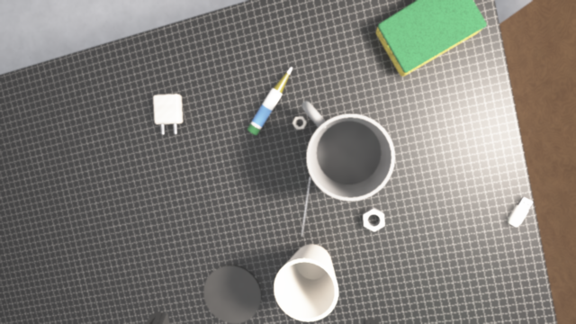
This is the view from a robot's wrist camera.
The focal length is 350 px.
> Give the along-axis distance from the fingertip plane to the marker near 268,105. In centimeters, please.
35 cm.
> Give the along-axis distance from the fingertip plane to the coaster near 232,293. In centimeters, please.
28 cm.
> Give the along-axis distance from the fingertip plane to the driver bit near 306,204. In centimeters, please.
31 cm.
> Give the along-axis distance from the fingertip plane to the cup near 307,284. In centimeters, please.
26 cm.
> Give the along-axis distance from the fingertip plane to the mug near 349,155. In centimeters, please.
33 cm.
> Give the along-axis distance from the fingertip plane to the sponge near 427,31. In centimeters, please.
35 cm.
